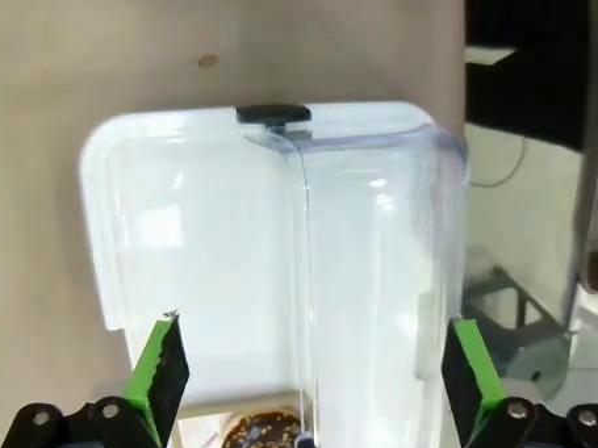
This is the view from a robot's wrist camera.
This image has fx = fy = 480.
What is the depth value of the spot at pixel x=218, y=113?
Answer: 35.9 cm.
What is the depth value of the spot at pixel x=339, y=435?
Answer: 49.7 cm.
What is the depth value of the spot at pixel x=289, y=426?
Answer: 44.5 cm.
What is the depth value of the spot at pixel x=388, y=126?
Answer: 41.4 cm.
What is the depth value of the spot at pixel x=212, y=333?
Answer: 43.1 cm.
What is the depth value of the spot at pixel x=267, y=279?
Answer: 42.9 cm.
